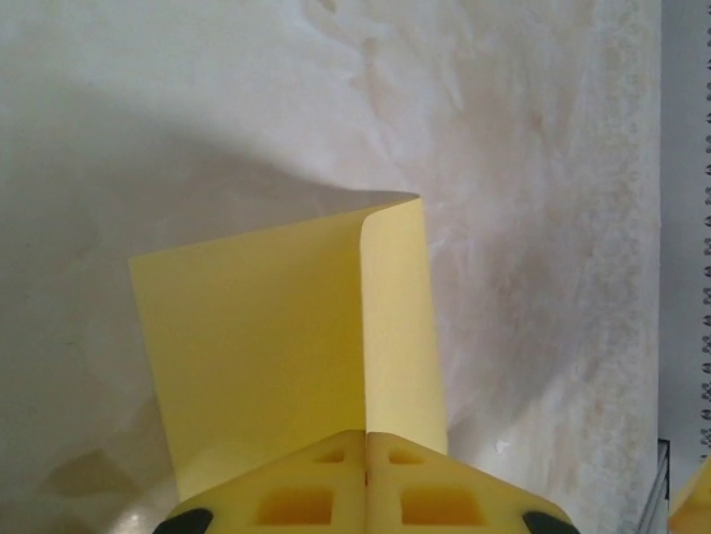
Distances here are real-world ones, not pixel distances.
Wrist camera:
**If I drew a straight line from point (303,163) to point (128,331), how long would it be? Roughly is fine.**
Around 6 cm, point to point.

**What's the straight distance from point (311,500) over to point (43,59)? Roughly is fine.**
~8 cm

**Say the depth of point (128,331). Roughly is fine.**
Roughly 9 cm.

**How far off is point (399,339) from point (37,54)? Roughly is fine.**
Looks like 11 cm.

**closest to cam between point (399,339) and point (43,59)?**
point (43,59)

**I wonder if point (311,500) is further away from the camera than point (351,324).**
No

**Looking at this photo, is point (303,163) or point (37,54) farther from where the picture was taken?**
My answer is point (303,163).

